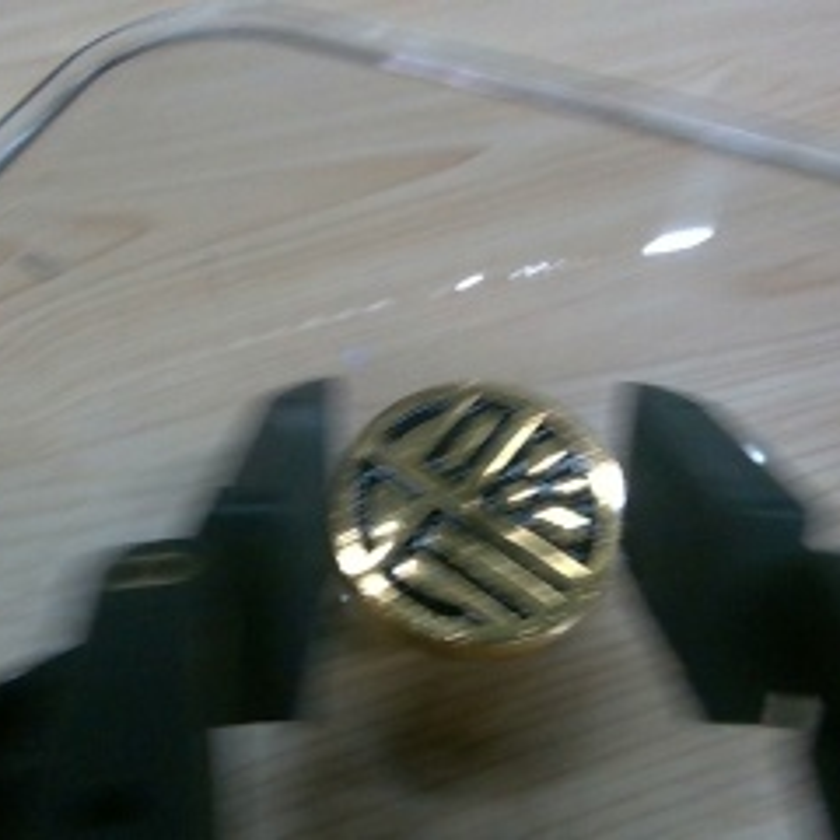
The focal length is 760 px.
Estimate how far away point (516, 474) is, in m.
0.086
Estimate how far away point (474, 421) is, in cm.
8.9
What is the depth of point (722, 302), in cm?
14.8
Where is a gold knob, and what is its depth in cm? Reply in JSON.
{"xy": [477, 491], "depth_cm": 8.8}
